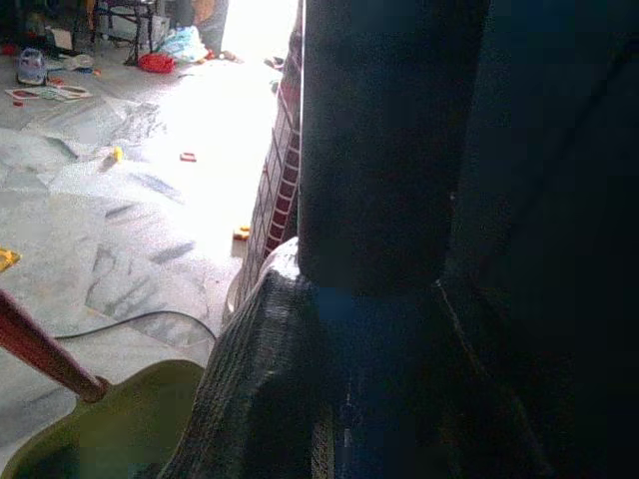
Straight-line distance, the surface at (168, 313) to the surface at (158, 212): 0.382 metres.
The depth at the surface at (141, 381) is 0.404 metres.
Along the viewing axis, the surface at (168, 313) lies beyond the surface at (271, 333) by 0.838 metres.
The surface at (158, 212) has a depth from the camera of 1.163 metres.
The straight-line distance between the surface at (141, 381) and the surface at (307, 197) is 0.412 metres.
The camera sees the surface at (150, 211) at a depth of 1.158 metres.
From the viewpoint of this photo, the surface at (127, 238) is 1.046 metres away.
